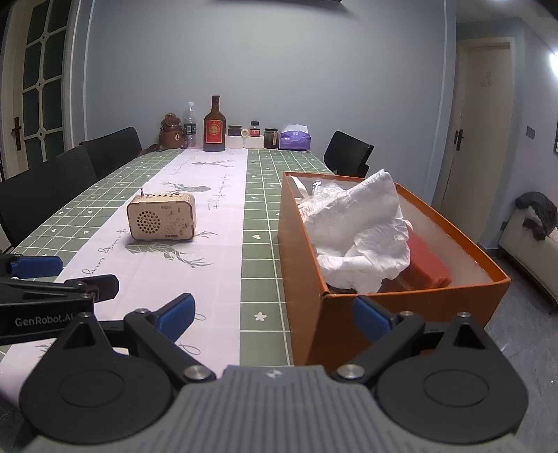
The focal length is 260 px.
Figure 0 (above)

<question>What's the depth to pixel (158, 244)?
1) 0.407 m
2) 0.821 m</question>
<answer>1)</answer>
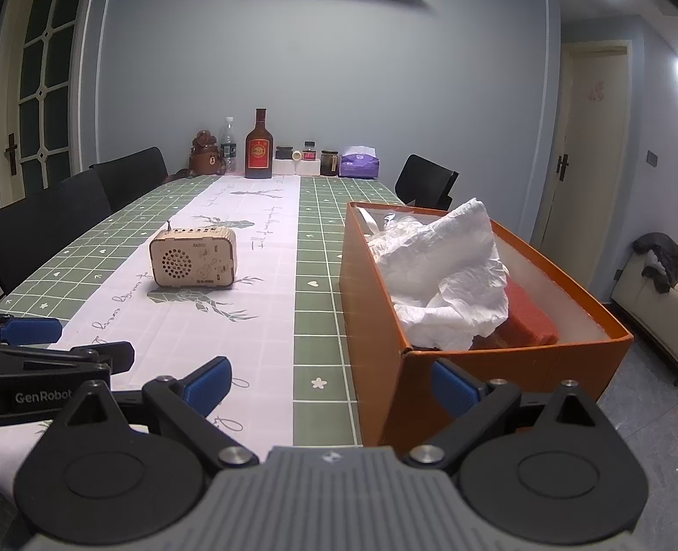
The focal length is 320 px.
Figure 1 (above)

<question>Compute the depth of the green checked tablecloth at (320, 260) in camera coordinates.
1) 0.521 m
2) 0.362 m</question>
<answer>1)</answer>
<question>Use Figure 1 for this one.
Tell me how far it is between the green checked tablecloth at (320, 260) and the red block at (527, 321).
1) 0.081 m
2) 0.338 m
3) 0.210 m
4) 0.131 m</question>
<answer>2)</answer>
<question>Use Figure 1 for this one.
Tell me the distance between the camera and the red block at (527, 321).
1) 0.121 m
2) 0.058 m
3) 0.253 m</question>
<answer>3)</answer>
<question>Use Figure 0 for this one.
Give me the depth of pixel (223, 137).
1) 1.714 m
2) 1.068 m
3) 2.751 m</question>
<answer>2)</answer>
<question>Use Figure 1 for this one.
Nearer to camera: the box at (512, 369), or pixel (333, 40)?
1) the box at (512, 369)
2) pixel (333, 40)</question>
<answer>1)</answer>
